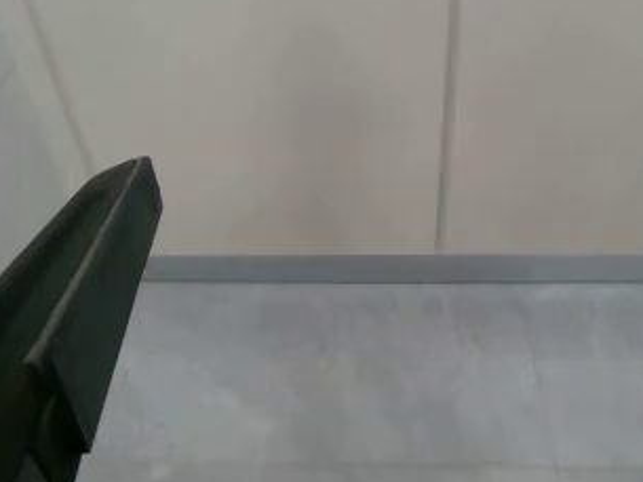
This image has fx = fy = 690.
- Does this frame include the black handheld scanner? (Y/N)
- N
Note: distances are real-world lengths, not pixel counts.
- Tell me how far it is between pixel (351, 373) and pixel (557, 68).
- approximately 44.1 centimeters
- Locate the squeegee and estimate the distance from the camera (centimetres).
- I don't see the squeegee anywhere in the frame.
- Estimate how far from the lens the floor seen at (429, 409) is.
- approximately 82.0 centimeters
